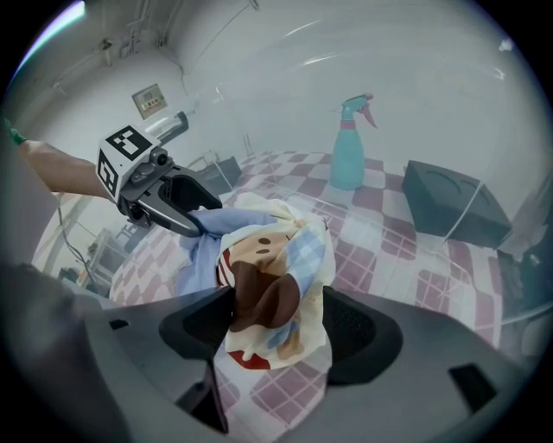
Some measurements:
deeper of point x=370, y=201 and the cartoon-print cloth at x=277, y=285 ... point x=370, y=201
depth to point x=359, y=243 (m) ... 0.195
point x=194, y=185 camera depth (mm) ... 192
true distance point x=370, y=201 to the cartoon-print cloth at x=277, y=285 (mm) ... 274
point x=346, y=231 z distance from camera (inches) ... 8.5
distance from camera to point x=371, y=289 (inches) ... 5.7
